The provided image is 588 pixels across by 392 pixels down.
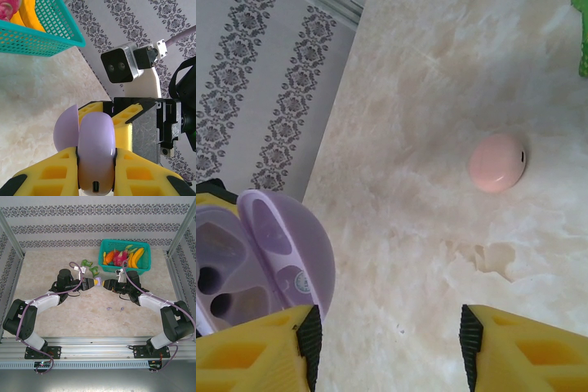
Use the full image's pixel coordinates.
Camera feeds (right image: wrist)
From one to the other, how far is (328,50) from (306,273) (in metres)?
0.738

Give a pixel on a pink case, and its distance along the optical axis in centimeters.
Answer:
[497, 162], 25.4 centimeters

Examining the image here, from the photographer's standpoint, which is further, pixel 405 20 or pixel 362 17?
pixel 362 17

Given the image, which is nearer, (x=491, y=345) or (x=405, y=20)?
(x=491, y=345)

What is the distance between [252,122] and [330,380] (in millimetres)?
519

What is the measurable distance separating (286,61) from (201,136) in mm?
236

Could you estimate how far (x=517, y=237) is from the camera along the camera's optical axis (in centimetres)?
24.3

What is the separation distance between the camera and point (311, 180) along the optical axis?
67.8 centimetres

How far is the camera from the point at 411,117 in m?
0.417

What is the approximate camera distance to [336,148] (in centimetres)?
61.0

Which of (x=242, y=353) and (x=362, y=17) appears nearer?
(x=242, y=353)

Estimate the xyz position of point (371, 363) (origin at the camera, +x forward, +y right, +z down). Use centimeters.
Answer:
(34.6, -2.3, 18.2)

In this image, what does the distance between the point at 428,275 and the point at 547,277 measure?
121 millimetres

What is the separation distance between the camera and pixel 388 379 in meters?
0.317

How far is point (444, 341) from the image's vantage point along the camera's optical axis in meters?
0.273

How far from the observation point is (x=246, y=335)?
0.070 m

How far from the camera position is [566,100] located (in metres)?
0.241

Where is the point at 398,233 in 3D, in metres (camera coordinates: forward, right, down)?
(0.372, 0.007, 0.044)

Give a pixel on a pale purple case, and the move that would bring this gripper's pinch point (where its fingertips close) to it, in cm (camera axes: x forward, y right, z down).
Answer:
[242,261], offset (0.7, -4.7, -1.6)
